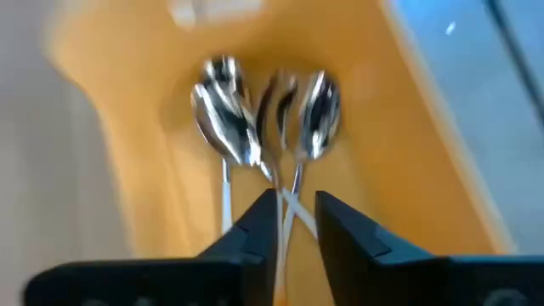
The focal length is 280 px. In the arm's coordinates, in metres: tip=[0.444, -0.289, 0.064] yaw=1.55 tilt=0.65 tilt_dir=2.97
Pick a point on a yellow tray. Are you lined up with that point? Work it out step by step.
Yellow tray: pixel (395, 169)
Going straight down, the gripper lands at: (282, 211)
Error right in the picture ≈ 0.059 m
Error up in the picture ≈ 0.021 m
Picture right, in the arm's axes = (cos(yaw), sin(yaw)) = (cos(1.55), sin(1.55)) = (0.021, 1.000)
Picture up, in the arm's axes = (-sin(yaw), cos(yaw)) = (-1.000, 0.021)
Move = error right * picture right + error up * picture up = 0.059 * (0.021, 1.000) + 0.021 * (-1.000, 0.021) = (-0.020, 0.059) m
Goal = tip + move = (0.444, -0.289) + (-0.020, 0.059) = (0.424, -0.230) m
Length of the move = sqrt((-0.020)^2 + 0.059^2) = 0.062 m
Lined up (within 0.02 m)? 0.062 >= 0.02, so no
